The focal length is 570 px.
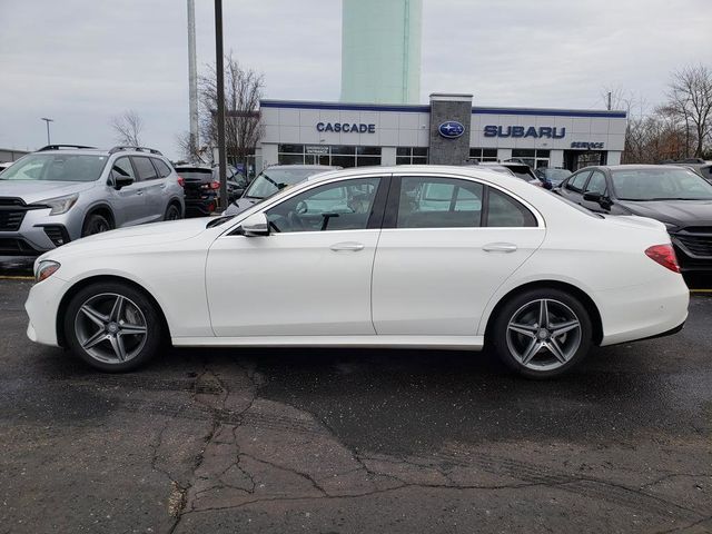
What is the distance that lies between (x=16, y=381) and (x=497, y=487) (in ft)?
11.8

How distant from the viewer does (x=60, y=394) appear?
13.3 ft

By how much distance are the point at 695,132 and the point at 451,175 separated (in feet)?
163

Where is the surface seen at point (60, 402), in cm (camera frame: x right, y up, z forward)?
(-204, -93, 393)

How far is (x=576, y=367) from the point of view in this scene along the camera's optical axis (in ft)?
15.3

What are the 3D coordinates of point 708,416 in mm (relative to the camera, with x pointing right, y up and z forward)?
(2372, -1008, 3836)

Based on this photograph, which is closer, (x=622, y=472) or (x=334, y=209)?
(x=622, y=472)

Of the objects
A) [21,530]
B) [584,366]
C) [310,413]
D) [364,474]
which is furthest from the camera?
[584,366]

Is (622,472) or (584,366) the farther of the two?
(584,366)

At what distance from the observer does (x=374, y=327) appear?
422 cm

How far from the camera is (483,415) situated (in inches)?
149

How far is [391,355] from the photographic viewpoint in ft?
16.2

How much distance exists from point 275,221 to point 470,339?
5.61ft

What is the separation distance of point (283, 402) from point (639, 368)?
116 inches

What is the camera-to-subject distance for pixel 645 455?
130 inches

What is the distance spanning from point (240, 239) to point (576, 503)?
278cm

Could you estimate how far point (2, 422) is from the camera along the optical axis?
3.63m

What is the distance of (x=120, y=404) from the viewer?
12.8 ft

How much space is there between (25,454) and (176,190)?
866 cm

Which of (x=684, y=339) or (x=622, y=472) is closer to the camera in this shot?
(x=622, y=472)

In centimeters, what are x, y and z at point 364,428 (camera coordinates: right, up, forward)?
(5, -102, 358)

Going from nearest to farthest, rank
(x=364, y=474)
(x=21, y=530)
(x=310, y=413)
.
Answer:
(x=21, y=530), (x=364, y=474), (x=310, y=413)

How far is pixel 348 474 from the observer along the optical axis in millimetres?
3057
